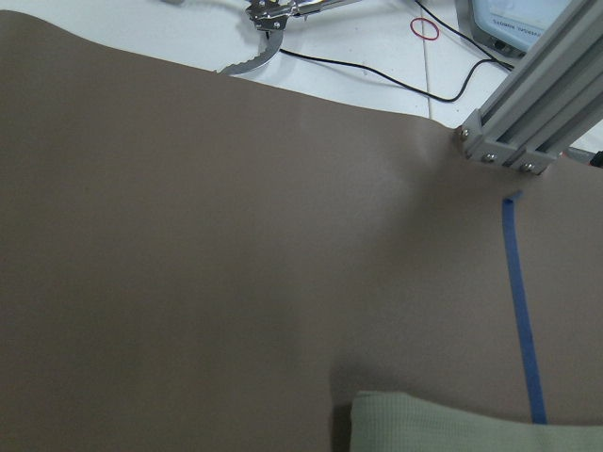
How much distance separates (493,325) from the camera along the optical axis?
0.28 meters

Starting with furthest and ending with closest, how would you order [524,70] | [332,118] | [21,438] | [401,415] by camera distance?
[332,118]
[524,70]
[401,415]
[21,438]

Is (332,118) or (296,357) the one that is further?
(332,118)

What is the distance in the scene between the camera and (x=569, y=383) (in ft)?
0.89

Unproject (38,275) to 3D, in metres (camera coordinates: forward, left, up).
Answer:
(0.223, 0.135, -0.024)

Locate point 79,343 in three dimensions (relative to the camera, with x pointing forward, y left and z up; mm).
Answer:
(214, 109, -56)

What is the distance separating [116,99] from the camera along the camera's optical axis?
284 mm

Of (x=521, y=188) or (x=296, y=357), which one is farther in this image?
(x=521, y=188)

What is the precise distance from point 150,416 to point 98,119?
0.18 metres

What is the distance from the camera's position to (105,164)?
261 mm

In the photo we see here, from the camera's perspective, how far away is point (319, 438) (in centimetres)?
22.1

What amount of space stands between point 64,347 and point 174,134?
0.14 metres

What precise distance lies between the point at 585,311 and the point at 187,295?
0.867 ft

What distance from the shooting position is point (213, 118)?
0.973ft

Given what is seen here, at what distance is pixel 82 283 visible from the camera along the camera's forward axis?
0.23 meters

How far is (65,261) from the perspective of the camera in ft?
0.75

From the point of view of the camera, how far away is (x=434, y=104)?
0.51m

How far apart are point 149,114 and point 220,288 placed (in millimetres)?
127

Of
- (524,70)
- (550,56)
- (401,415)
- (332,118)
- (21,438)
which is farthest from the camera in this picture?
(332,118)

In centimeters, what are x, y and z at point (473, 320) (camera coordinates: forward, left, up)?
(27.4, -10.7, -5.7)

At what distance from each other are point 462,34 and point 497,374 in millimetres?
494

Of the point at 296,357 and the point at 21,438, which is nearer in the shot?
the point at 21,438

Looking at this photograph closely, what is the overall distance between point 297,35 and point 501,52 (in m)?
0.29
